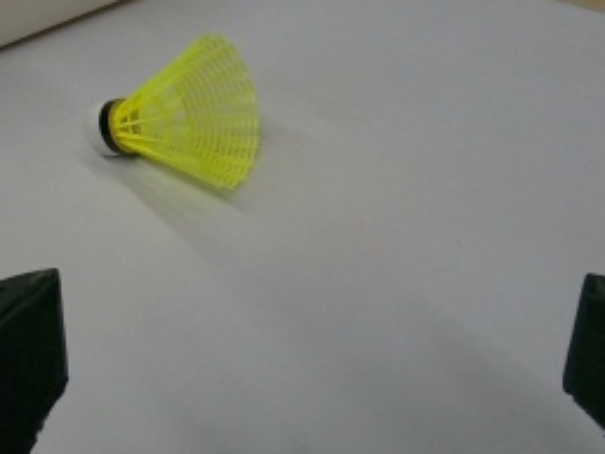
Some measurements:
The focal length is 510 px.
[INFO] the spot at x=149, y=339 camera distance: 180 millimetres
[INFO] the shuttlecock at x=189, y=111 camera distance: 225 millimetres
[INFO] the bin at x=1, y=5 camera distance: 321 millimetres
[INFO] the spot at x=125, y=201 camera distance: 232 millimetres
